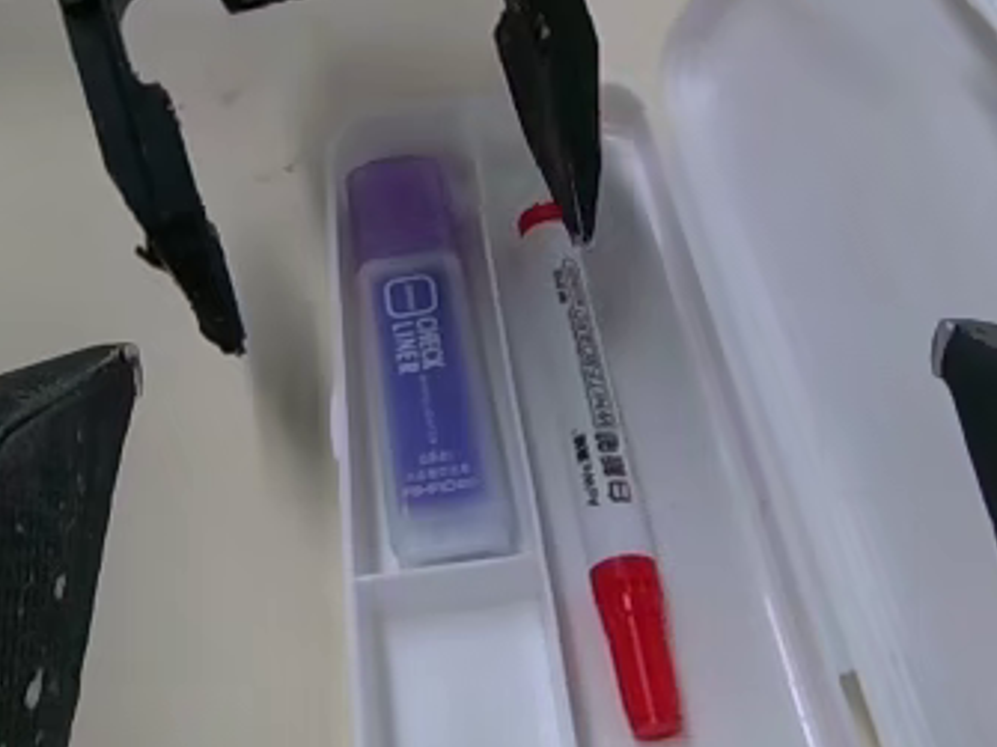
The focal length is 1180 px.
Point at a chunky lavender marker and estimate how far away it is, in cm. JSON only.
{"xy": [447, 498], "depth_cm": 25.3}
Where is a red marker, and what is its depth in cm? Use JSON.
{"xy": [626, 578], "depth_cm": 23.7}
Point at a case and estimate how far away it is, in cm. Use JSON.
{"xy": [882, 162], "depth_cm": 22.9}
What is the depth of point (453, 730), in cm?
22.7
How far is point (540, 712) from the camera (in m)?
0.228
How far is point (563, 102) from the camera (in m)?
0.253
